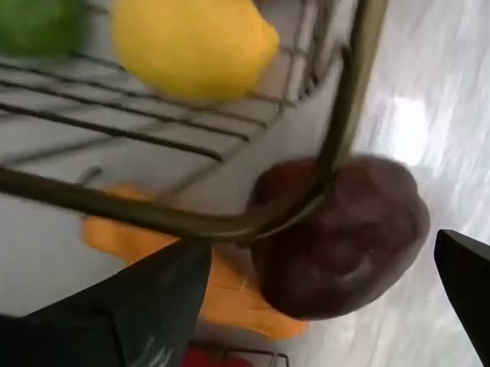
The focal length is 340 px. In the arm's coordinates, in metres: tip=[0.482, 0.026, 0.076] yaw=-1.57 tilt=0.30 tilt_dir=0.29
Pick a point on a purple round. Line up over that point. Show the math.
Purple round: pixel (340, 234)
Spot straight below the gripper: (324, 239)
Offset right in the image ≈ 0.005 m
Offset up in the image ≈ 0.002 m
Image right, in the arm's axes = (cos(yaw), sin(yaw)) = (cos(-1.57), sin(-1.57)) = (0.001, -1.000)
Image up, in the arm's axes = (-sin(yaw), cos(yaw)) = (1.000, 0.001)
Move = offset right × image right + offset up × image up = 0.005 × (0.001, -1.000) + 0.002 × (1.000, 0.001) = (0.002, -0.005) m
New position = tip + move = (0.482, 0.026) + (0.002, -0.005) = (0.484, 0.021) m
Distance to move = √(0.002² + (-0.005)²) = 0.005 m
Already lined up (within 0.02 m)? 0.005 < 0.02, so yes
